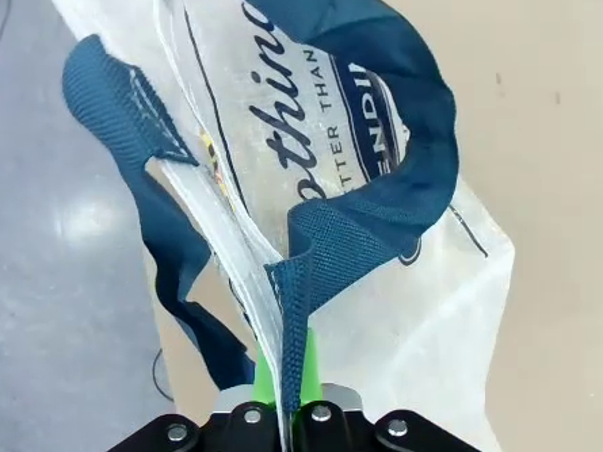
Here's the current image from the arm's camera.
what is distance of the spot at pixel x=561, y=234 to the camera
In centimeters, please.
39.6 cm

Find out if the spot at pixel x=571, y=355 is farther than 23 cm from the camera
yes

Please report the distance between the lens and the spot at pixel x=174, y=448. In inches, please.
3.8 in

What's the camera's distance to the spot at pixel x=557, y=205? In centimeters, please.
39.2 cm

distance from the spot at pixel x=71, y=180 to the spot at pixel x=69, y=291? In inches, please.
13.0 in

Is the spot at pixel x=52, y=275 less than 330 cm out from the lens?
yes

